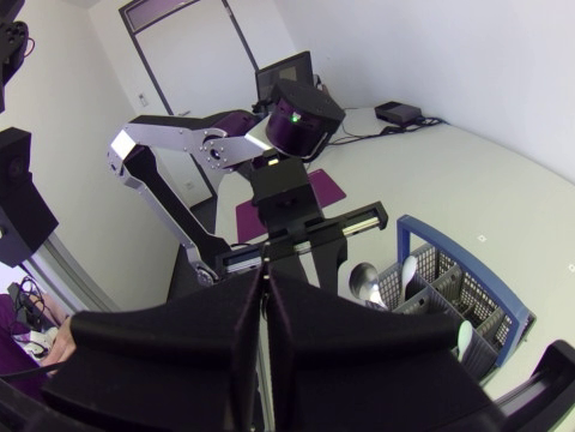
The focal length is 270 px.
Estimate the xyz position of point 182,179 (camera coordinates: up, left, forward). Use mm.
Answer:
(408, 1181, 2898)

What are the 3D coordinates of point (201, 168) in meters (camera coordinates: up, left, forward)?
(0.523, 0.947, 2.885)

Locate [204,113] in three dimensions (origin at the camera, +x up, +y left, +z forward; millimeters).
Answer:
(1069, 861, 2607)

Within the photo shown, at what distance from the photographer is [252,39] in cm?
231.9

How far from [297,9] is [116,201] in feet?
6.760

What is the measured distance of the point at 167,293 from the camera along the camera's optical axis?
189.5 centimetres

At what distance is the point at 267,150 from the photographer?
0.878 ft

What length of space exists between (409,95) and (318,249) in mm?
1195

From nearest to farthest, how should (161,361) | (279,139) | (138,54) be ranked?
(161,361)
(279,139)
(138,54)

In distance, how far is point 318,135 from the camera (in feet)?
0.768

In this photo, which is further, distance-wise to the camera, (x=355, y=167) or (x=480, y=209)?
(x=355, y=167)

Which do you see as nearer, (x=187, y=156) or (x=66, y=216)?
(x=66, y=216)

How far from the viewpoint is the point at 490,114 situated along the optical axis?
2.202 ft

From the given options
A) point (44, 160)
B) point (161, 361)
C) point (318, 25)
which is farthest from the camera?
point (318, 25)

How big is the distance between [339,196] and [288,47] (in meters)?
2.306

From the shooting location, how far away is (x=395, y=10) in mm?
810

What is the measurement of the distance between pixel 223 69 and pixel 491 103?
2488 mm

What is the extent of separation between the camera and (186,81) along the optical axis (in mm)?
2411

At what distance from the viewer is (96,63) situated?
5.894 ft

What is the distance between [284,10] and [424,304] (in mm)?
2636

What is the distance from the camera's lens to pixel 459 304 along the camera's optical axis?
366 mm

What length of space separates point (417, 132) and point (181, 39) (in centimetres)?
247.5
